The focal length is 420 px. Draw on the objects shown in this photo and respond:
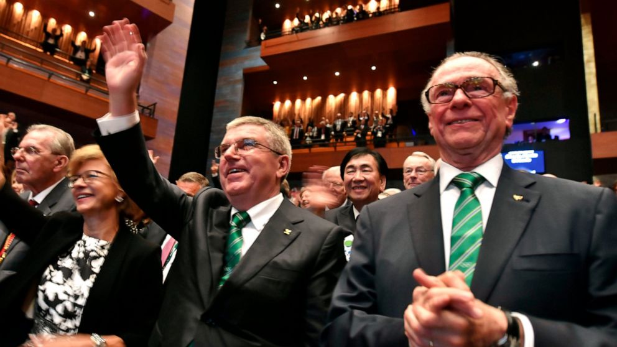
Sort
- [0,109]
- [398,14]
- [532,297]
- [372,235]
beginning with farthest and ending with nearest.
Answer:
[398,14]
[0,109]
[372,235]
[532,297]

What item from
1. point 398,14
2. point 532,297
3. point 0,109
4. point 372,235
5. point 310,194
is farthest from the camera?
point 398,14

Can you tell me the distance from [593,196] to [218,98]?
14320 millimetres

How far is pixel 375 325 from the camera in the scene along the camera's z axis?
1.08 metres

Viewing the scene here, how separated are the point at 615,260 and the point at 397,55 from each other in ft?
38.4

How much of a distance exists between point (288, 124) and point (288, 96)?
1.12 m

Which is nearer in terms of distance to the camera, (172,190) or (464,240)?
(464,240)

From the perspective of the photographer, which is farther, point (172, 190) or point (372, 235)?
point (172, 190)

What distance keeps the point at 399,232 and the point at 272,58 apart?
12411 mm

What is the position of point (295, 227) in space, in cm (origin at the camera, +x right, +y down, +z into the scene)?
(-5, 22, 169)

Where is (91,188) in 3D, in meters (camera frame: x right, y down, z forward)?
(-0.95, 0.07, 1.82)

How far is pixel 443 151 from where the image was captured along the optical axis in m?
1.39

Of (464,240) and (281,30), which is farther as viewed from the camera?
(281,30)

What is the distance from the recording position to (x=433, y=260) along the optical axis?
1.15 metres

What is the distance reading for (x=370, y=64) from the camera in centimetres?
1267

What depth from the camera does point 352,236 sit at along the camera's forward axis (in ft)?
7.88

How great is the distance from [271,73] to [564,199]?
43.8 feet

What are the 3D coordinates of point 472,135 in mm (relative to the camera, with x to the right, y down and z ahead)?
(506, -118, 1286)

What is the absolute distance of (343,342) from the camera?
1128mm

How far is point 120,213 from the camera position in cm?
193

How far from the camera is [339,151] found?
11.9 meters

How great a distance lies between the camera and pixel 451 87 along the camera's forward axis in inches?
53.8

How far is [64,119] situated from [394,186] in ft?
28.0
